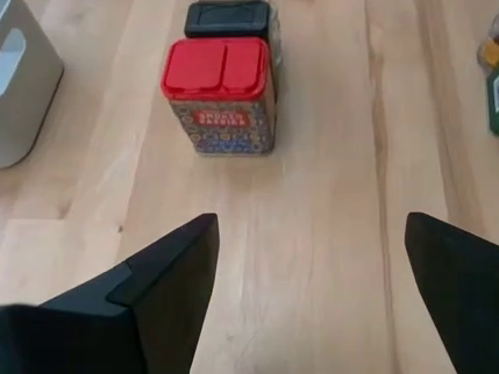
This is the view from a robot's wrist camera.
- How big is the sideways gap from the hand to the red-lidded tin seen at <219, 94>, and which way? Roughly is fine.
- left 4 centimeters
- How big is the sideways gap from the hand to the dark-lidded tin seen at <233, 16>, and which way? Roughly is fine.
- left 4 centimeters
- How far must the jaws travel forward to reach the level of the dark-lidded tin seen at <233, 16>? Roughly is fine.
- 17 centimeters
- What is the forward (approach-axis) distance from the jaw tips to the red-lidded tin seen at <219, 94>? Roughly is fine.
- 13 centimeters
